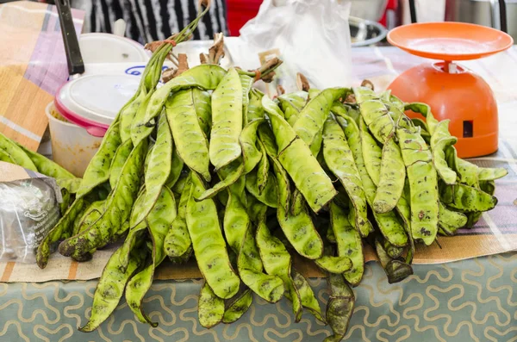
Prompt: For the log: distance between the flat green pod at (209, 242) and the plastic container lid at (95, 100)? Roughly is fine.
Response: 1 ft

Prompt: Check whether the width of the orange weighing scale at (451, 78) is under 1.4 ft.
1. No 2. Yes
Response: 2. Yes

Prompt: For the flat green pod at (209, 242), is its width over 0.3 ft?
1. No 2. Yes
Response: 1. No

